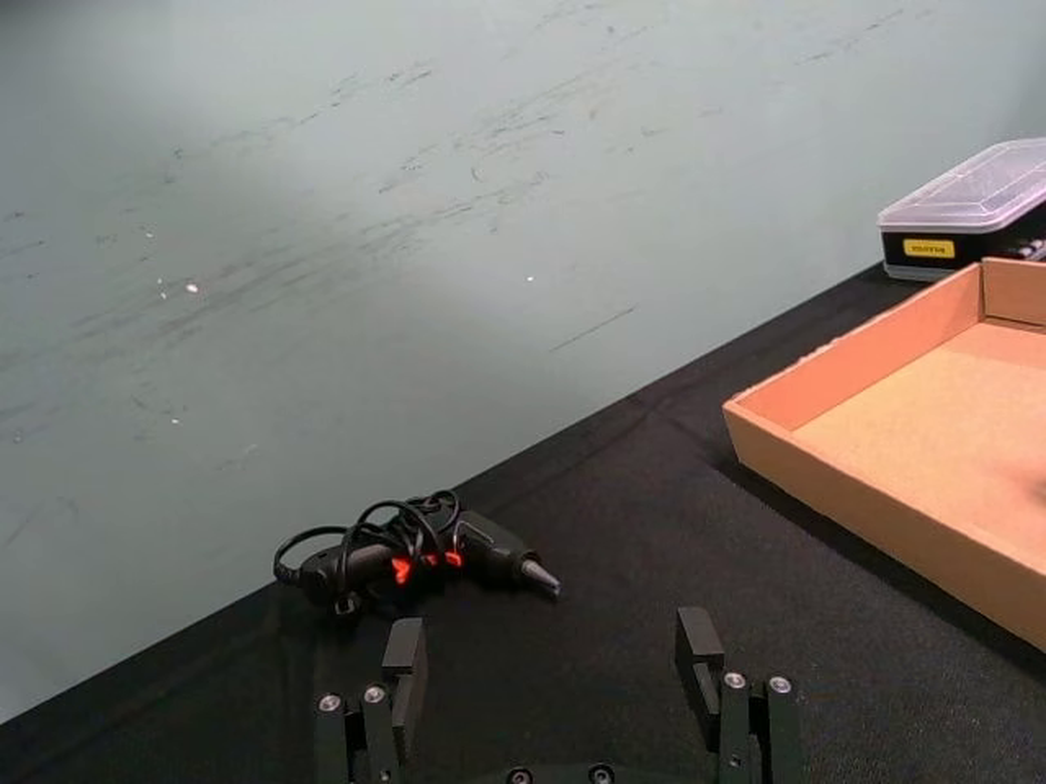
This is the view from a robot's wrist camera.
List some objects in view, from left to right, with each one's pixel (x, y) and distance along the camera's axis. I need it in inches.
- brown cardboard box: [920, 430]; 13.3 in
- black plastic storage box: [991, 204]; 17.1 in

